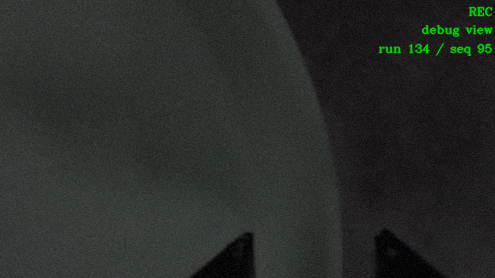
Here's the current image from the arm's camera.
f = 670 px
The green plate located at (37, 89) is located 0.076 m from the end effector's fingertips.
